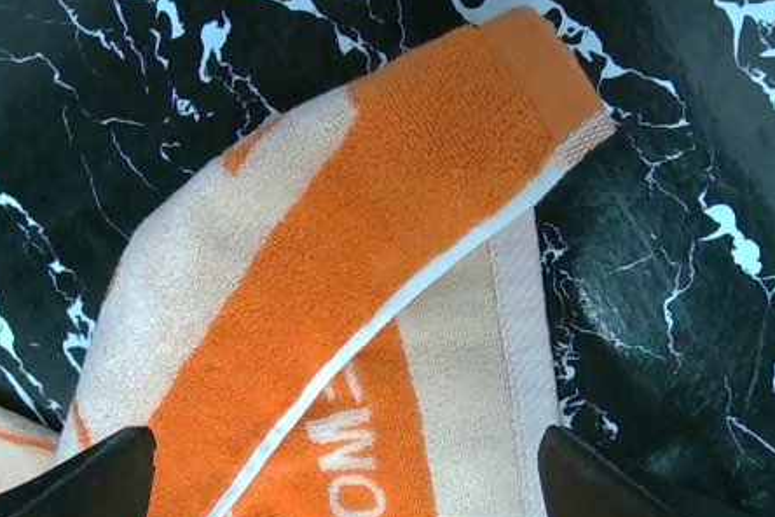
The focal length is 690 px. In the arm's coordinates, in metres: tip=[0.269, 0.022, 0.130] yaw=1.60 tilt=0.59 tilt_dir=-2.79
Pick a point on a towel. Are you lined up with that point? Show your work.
Towel: at (322, 332)
Spot straight below the gripper: (410, 309)
Error right in the picture ≈ -0.029 m
Error up in the picture ≈ -0.004 m
Picture right, in the arm's axes = (cos(yaw), sin(yaw)) = (cos(1.60), sin(1.60)) = (-0.029, 1.000)
Picture up, in the arm's axes = (-sin(yaw), cos(yaw)) = (-1.000, -0.029)
Move = error right * picture right + error up * picture up = -0.029 * (-0.029, 1.000) + (-0.004) * (-1.000, -0.029) = (0.005, -0.029) m
Goal = tip + move = (0.269, 0.022) + (0.005, -0.029) = (0.274, -0.007) m
Length of the move = sqrt(0.005^2 + (-0.029)^2) = 0.029 m
Lined up (within 0.02 m)? 0.029 >= 0.02, so no
